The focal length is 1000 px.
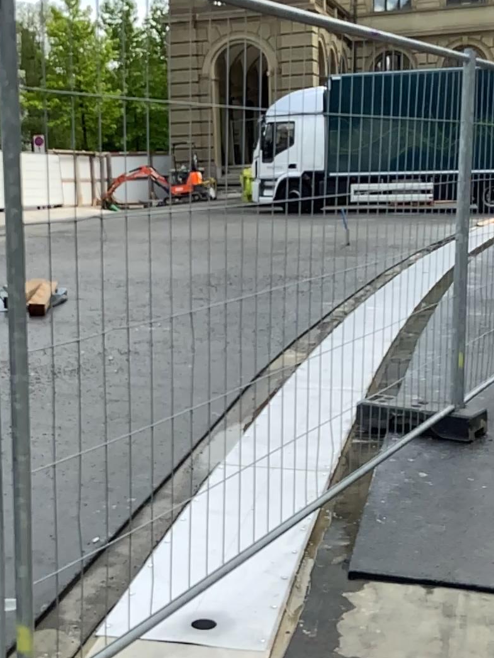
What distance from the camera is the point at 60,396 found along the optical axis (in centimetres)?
245

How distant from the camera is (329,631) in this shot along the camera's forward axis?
321 centimetres

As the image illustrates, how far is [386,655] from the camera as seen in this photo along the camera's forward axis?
304cm

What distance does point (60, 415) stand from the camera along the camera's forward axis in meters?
2.47

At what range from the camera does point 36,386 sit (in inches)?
92.0

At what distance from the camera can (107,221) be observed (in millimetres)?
2564

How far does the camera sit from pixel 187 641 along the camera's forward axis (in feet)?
10.1

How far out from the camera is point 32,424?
2319 mm
